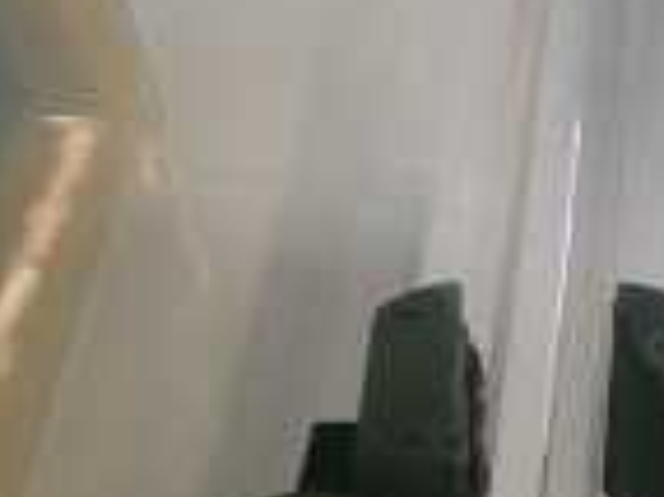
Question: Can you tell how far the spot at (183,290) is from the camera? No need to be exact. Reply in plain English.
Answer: Looks like 8in.

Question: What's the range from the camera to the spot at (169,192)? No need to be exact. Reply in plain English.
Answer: About 9in.

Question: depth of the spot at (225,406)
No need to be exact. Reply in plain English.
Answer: The depth is 8in.

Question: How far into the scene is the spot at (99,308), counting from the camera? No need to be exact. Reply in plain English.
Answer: I'd estimate 8in.

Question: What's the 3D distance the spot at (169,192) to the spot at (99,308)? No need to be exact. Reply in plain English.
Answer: approx 1in

